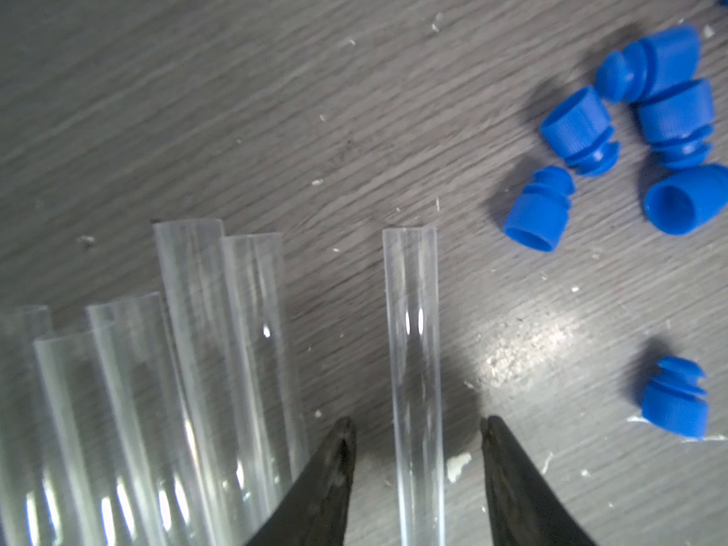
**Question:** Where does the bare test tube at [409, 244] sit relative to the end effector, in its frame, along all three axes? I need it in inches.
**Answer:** right by 0.0 in, up by 2.0 in, forward by 0.9 in

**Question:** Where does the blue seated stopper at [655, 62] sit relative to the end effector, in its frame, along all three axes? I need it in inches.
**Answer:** right by 2.5 in, up by 3.8 in, forward by 1.2 in

